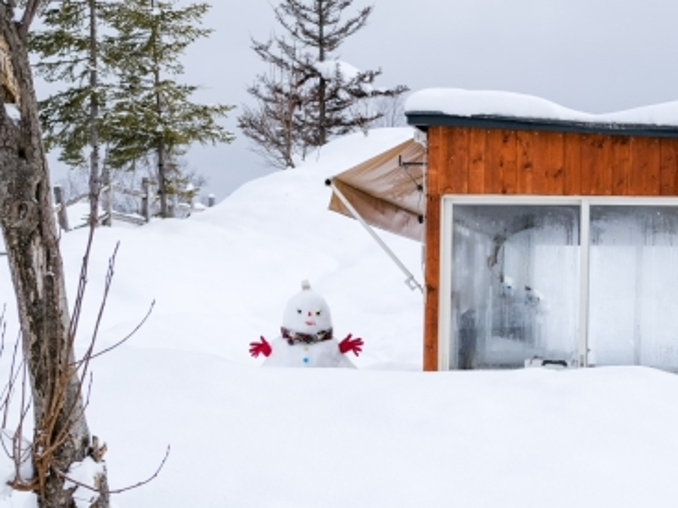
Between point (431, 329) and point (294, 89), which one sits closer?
point (431, 329)

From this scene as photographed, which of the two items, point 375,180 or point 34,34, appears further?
point 34,34

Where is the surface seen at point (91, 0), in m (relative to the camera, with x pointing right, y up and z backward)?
(-5.60, 5.77, -19.94)

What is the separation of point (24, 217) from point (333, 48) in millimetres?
29058

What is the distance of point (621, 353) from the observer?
663 centimetres

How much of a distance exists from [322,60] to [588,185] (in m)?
25.7

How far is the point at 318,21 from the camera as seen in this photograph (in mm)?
31806

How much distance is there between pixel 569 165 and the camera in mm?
6730

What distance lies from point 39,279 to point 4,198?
365 millimetres

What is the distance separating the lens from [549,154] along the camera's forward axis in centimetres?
675

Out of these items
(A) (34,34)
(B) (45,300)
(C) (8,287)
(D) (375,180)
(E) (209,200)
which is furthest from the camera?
(E) (209,200)

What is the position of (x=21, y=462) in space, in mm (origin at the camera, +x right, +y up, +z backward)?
(-1304, -865, -3573)

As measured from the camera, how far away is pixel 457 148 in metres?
6.86

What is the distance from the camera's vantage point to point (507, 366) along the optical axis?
676 cm

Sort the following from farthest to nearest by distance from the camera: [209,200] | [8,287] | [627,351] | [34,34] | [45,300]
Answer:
[209,200] → [34,34] → [8,287] → [627,351] → [45,300]

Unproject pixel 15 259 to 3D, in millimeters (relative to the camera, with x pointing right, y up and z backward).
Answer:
(-1338, -26, -3635)

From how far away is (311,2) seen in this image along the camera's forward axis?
3202cm

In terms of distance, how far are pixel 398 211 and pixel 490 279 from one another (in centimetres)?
399

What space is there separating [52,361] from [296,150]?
28205mm

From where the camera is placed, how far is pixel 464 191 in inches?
270

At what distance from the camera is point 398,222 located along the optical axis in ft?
35.7

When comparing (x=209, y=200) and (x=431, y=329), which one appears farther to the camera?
(x=209, y=200)

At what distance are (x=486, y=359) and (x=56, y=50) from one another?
16.1 meters
